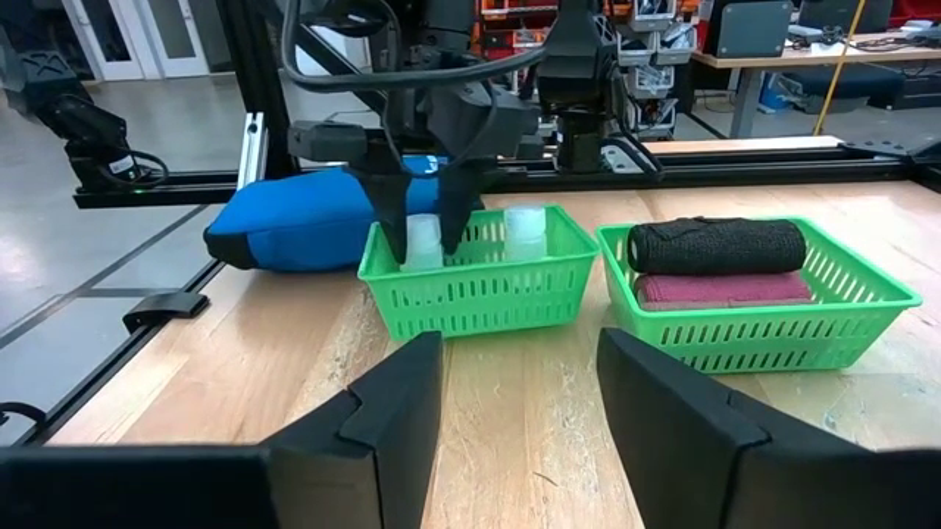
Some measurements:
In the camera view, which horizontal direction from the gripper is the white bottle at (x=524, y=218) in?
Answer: right
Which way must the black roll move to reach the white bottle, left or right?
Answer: left
